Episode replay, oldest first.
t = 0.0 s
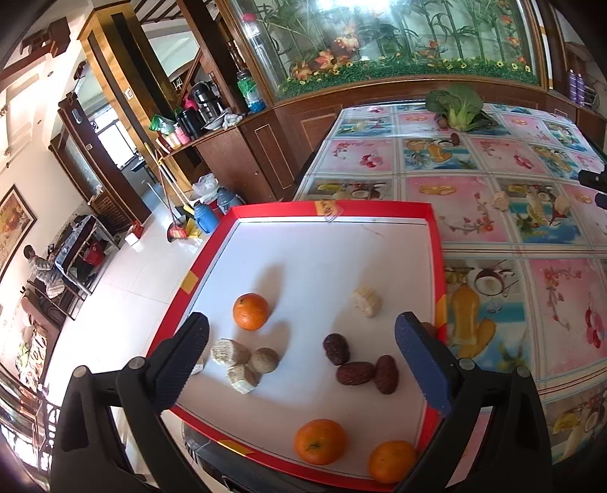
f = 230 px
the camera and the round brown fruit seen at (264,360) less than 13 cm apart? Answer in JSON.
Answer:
{"value": false}
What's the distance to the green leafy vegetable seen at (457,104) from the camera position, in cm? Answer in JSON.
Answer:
{"value_cm": 31.6}
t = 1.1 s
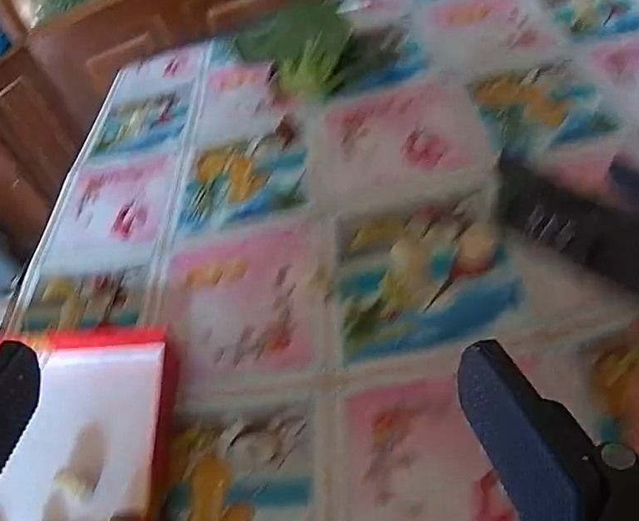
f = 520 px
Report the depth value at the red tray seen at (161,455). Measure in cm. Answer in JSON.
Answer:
{"value_cm": 30.4}
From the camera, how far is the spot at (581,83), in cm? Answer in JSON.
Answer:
{"value_cm": 43.1}
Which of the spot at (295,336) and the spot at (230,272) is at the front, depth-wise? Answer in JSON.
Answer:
{"value": "spot at (295,336)"}
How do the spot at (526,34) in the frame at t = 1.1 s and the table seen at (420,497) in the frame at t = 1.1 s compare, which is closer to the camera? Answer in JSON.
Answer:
{"value": "table seen at (420,497) in the frame at t = 1.1 s"}
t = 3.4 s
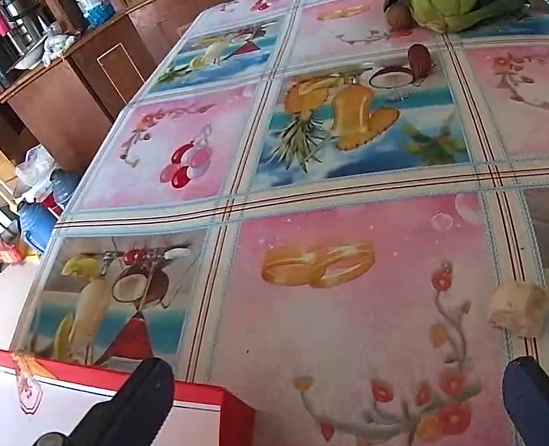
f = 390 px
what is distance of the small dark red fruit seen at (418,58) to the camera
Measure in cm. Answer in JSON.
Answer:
{"value_cm": 24.1}
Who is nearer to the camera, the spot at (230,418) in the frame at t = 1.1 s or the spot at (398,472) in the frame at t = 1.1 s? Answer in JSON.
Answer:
{"value": "spot at (398,472) in the frame at t = 1.1 s"}
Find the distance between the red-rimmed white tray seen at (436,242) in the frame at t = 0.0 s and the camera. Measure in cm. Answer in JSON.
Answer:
{"value_cm": 19.2}
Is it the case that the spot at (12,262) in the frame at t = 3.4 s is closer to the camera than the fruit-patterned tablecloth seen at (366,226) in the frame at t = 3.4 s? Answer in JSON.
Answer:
{"value": false}
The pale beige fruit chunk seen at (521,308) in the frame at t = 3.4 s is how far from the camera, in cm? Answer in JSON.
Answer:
{"value_cm": 11.0}
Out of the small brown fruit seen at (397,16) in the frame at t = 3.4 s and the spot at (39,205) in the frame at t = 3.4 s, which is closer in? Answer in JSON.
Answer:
{"value": "small brown fruit seen at (397,16) in the frame at t = 3.4 s"}
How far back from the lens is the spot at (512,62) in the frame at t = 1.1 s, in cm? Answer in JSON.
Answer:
{"value_cm": 47.8}
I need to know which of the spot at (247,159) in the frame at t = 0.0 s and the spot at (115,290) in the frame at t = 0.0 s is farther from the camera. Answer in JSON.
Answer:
{"value": "spot at (115,290) in the frame at t = 0.0 s"}
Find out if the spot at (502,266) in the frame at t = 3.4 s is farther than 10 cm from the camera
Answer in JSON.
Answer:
{"value": true}
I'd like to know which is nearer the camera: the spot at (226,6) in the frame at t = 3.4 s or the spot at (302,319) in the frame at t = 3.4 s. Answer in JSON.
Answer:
{"value": "spot at (302,319) in the frame at t = 3.4 s"}
